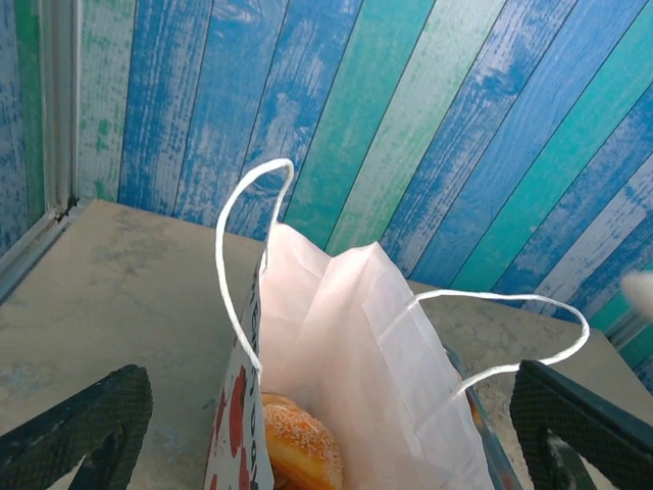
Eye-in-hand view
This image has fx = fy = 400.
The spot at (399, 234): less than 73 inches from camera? Yes
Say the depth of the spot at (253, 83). Around 23.4 inches
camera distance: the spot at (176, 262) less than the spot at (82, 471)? No
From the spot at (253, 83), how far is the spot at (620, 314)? Around 37.8 inches
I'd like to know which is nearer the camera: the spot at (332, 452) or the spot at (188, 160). The spot at (332, 452)
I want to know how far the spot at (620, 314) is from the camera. Around 36.6 inches
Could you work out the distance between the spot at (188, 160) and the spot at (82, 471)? Around 24.9 inches
